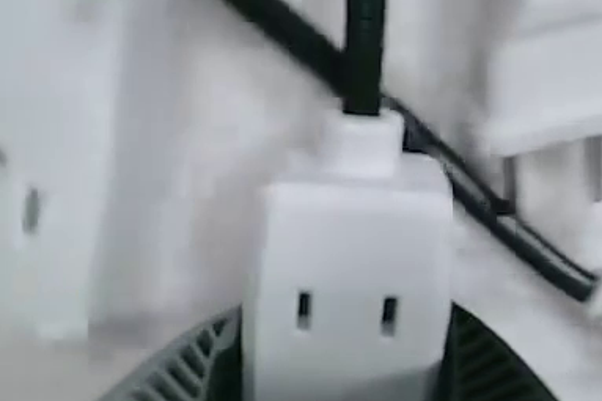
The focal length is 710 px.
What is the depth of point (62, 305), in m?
0.102
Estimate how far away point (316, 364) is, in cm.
10.2
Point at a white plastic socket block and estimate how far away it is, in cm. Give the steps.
Location: (348, 304)
Opposite edges: (253, 281), (449, 296)
Apparent span = sqrt((449 - 253)^2 + (296 - 281)^2) = 197 px
Physical span ≈ 2.7 cm
Distance from the camera = focal length * physical span / apparent span = 710 * 2.7 / 197 = 9.7 cm
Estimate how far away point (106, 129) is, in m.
0.092
